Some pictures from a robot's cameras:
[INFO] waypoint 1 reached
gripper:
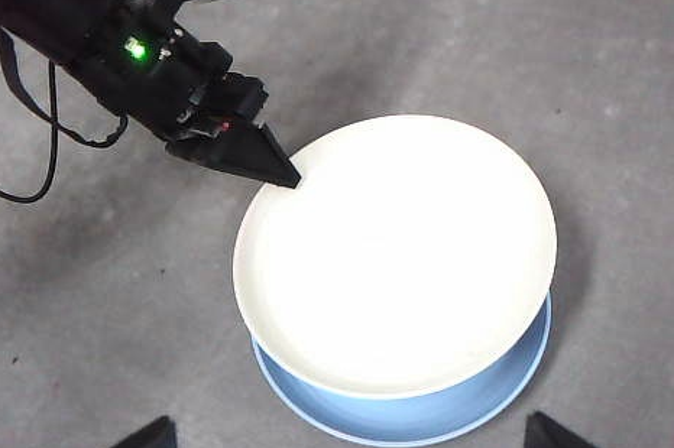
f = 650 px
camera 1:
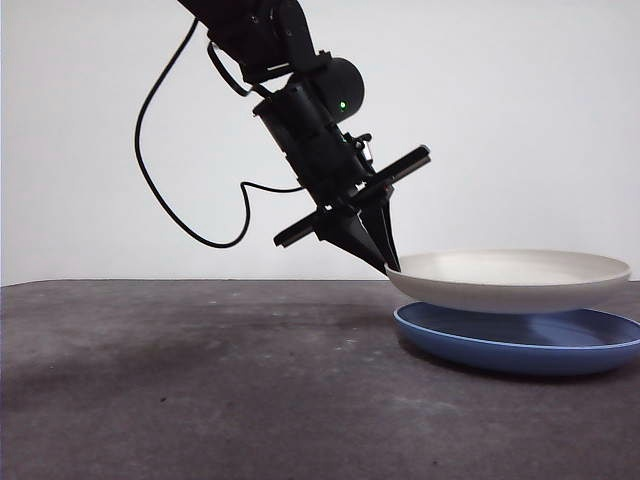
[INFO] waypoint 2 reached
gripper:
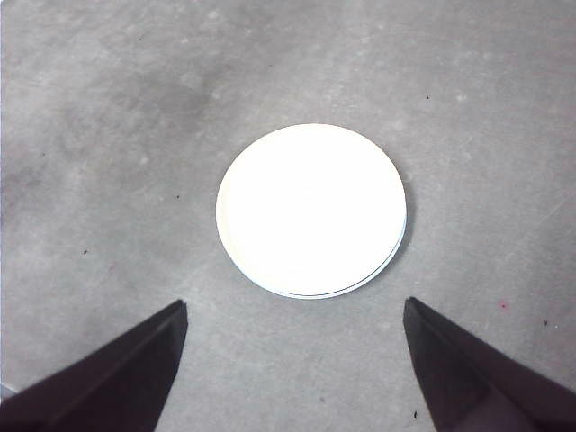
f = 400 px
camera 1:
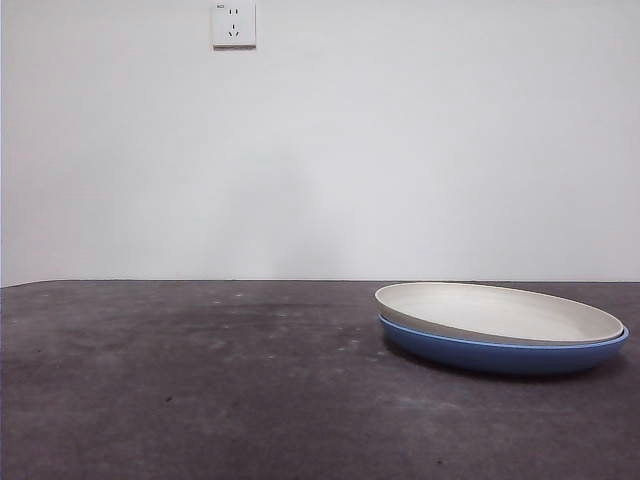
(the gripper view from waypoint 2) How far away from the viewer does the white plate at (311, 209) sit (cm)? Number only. 46.0
